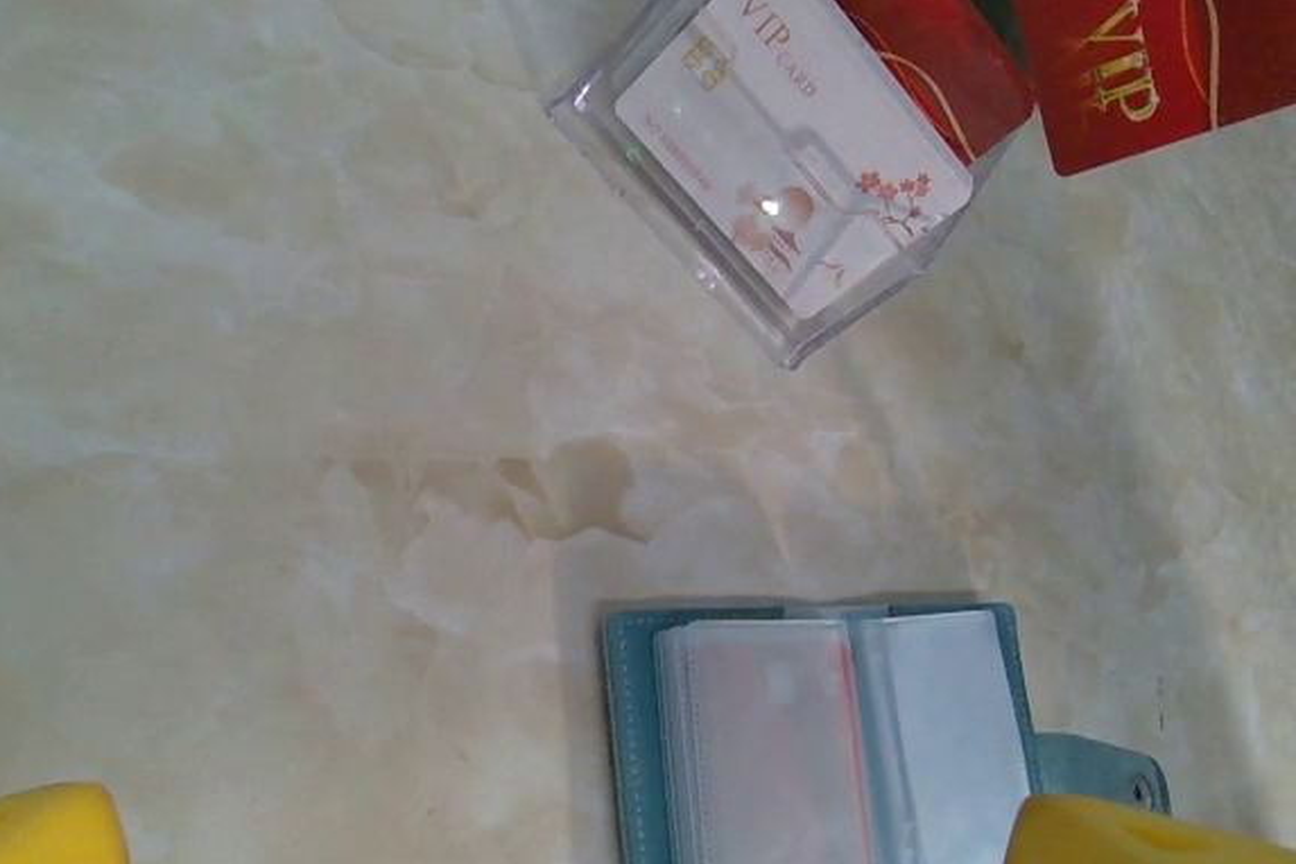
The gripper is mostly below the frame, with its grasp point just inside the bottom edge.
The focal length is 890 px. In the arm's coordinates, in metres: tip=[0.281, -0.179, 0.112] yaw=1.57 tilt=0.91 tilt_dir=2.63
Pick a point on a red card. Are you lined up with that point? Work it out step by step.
Red card: at (1152, 53)
Going straight down, the gripper lands at: (291, 810)
Offset right in the picture ≈ 0.159 m
Offset up in the picture ≈ 0.176 m
Picture right, in the arm's axes = (cos(yaw), sin(yaw)) = (cos(1.57), sin(1.57)) = (0.001, 1.000)
Picture up, in the arm's axes = (-sin(yaw), cos(yaw)) = (-1.000, 0.001)
Move = offset right × picture right + offset up × picture up = 0.159 × (0.001, 1.000) + 0.176 × (-1.000, 0.001) = (-0.176, 0.159) m
Goal = tip + move = (0.281, -0.179) + (-0.176, 0.159) = (0.105, -0.020) m
Distance to move = √((-0.176)² + 0.159²) = 0.237 m
Lined up (within 0.02 m)? 0.237 ≥ 0.02, so no
